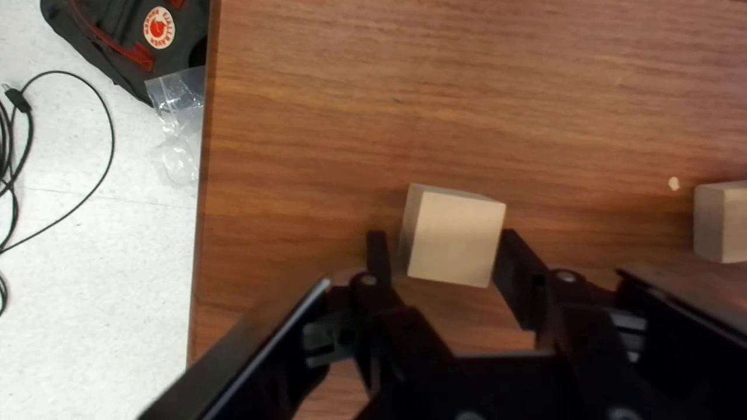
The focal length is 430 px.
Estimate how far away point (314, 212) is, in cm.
17.5
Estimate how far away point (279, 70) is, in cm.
16.6
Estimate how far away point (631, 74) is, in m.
0.17
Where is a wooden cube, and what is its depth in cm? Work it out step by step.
Pixel: (454, 242)
Opposite edges: (441, 282), (458, 190)
Apparent size = sqrt((458 - 441)**2 + (282 - 190)**2) = 94 px
Real size ~ 3.3 cm
Distance from the camera = focal length * real size / apparent size = 430 * 3.3 / 94 = 15.1 cm
